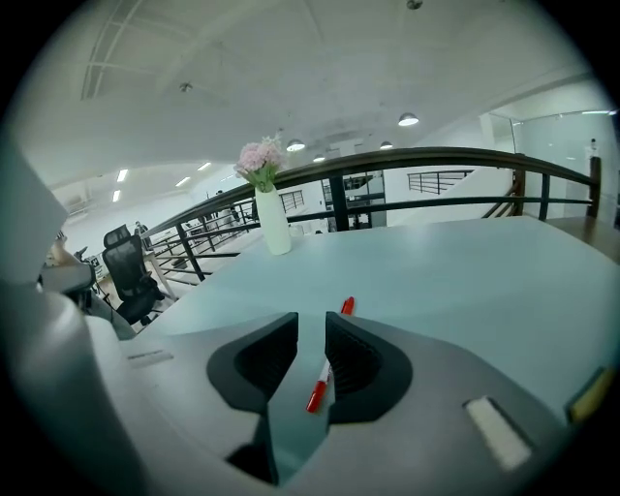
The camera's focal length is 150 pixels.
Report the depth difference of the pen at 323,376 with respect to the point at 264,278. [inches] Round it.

-8 in

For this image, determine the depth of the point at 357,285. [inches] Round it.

9 in

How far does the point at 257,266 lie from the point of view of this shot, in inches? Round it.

15 in

